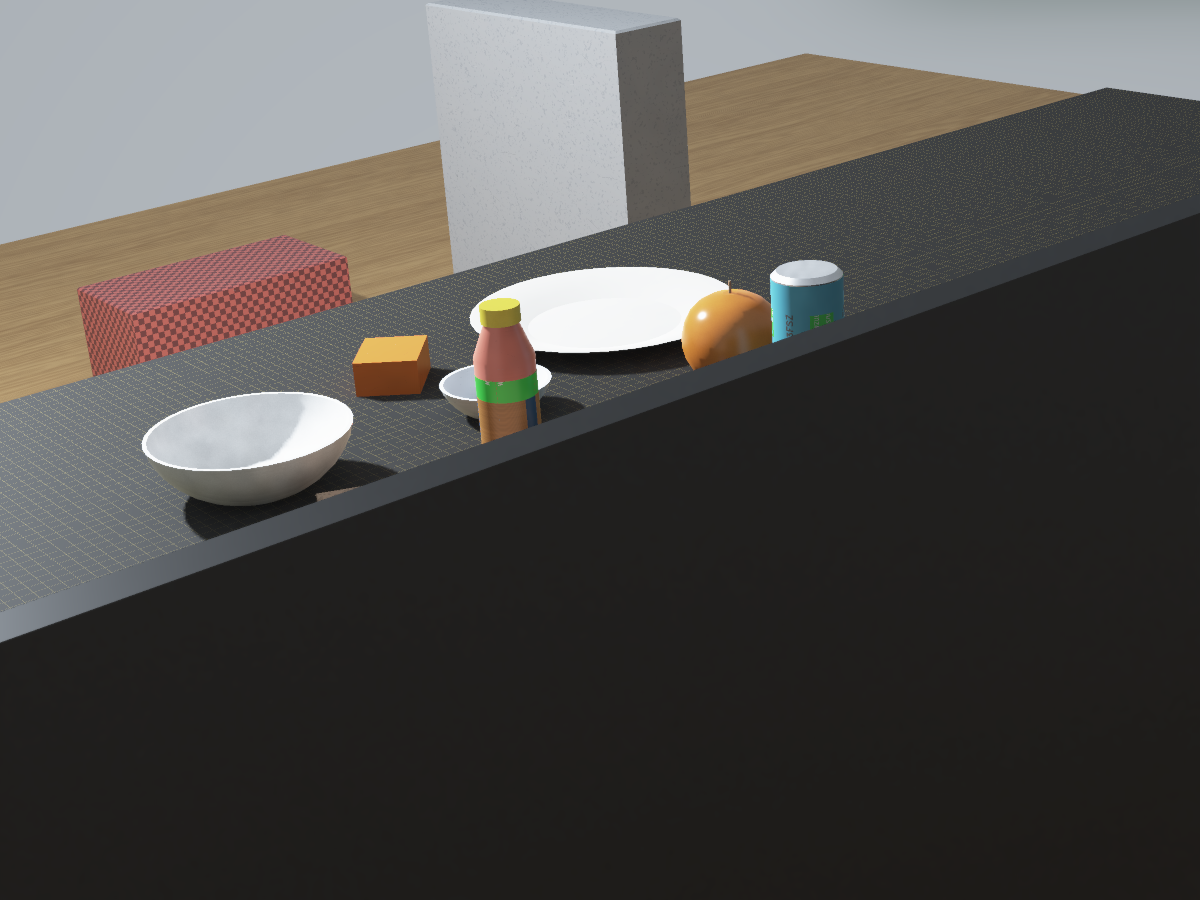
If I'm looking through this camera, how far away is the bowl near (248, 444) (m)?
1.5
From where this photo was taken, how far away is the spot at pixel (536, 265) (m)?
1.9
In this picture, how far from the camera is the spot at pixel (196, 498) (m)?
1.4
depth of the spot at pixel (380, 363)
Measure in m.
1.6
